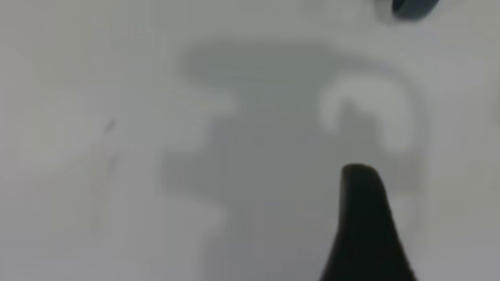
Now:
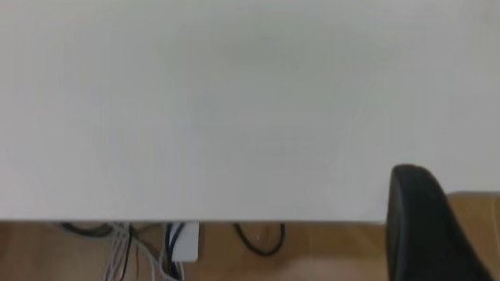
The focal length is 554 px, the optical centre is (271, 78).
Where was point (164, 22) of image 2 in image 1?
[104, 207]
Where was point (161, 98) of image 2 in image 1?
out of view
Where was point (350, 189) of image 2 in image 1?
out of view
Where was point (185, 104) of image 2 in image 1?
out of view
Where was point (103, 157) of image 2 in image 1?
out of view
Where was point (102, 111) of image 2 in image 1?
out of view
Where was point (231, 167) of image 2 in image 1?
out of view
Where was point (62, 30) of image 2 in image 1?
out of view
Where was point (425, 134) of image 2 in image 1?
out of view
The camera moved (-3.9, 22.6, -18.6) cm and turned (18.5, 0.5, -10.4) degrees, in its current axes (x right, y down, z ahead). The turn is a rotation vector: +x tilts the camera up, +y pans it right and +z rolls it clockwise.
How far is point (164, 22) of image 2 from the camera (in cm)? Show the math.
In image 1: (104, 207)
Lens distortion: small
With the camera's turn undone = (104, 207) rotated by (-18.5, -0.5, 10.4) degrees = (35, 379)
Parallax in y = 379 - 22 = 357 px
Pixels from centre = 379 - 78 = 301 px
Depth = (focal length * move down - pixels from centre * move ahead) / parallax = (554 * 22.6 - 301 * (-18.6)) / 357 = (12520.4 - (-5598.6)) / 357 = 18119 / 357 = 50.8 cm
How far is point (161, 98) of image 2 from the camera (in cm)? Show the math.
In image 1: out of view, so can't triangulate
Depth ~ 48.5 cm
